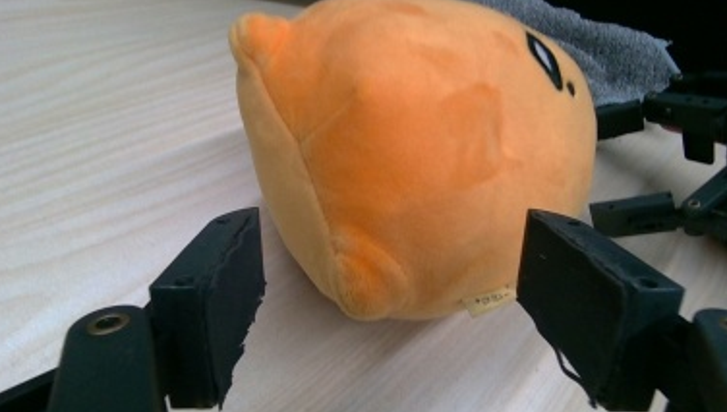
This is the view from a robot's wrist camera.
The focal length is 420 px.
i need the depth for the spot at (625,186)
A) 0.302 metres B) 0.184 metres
A)
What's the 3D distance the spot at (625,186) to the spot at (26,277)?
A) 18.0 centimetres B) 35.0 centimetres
B)
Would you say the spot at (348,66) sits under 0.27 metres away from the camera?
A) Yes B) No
A)
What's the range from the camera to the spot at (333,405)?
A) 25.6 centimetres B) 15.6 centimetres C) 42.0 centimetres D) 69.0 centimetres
B)
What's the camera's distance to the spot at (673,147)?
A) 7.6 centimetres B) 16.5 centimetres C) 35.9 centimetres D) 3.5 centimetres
C)
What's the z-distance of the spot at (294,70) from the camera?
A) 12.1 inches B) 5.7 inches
B)
